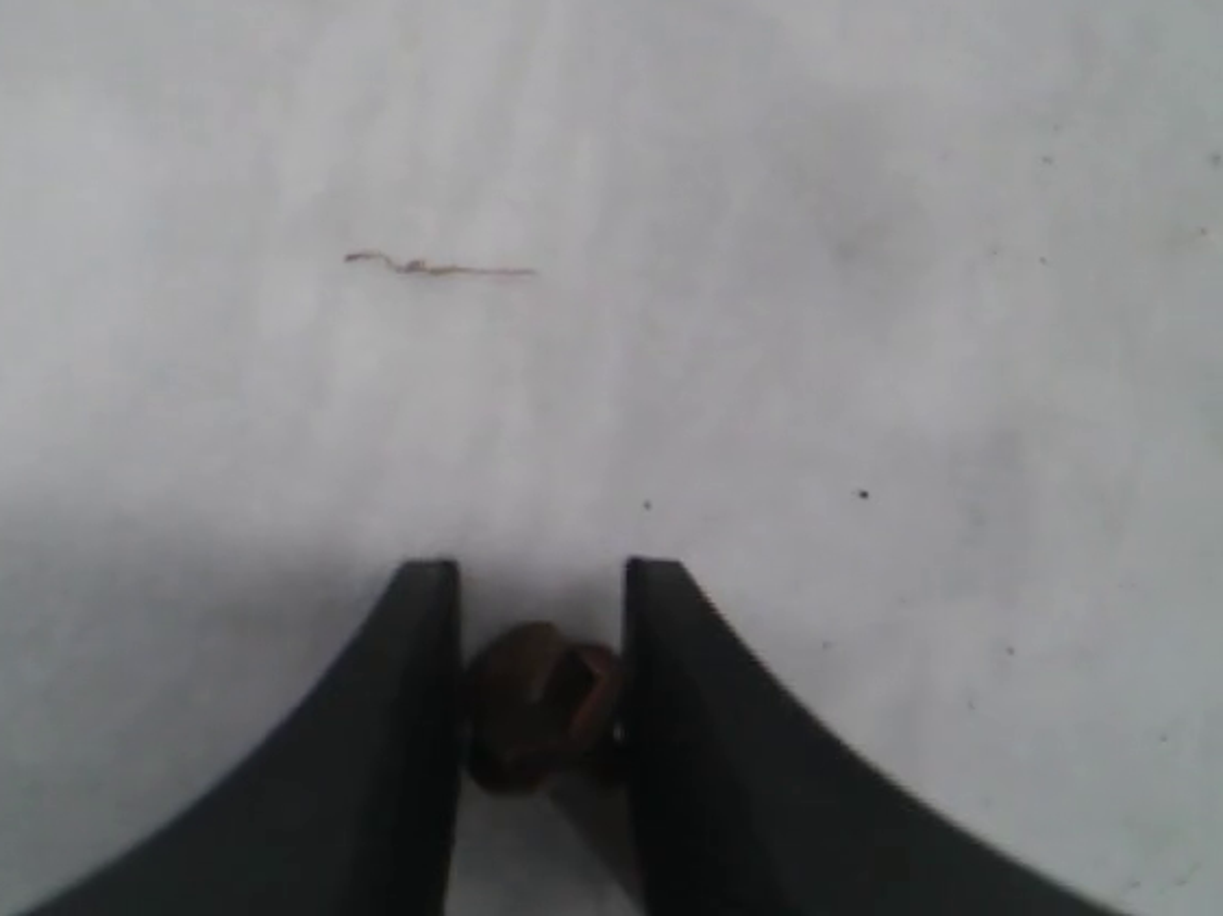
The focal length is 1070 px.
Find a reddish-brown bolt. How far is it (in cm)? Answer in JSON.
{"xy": [534, 701], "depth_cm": 11.4}
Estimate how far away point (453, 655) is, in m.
0.106
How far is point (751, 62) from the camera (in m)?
0.136
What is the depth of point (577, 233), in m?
0.127
